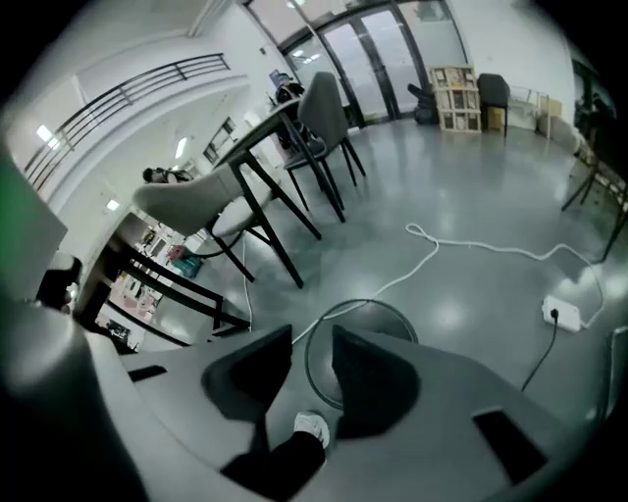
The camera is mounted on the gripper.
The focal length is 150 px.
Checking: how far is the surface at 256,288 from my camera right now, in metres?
0.93 m.
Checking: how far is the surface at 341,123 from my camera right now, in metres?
0.73 m.
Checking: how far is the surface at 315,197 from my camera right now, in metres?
1.35 m.
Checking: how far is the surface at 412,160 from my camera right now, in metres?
1.09 m.
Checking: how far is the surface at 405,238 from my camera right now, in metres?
0.66 m.
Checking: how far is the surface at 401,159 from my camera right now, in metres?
1.17 m.
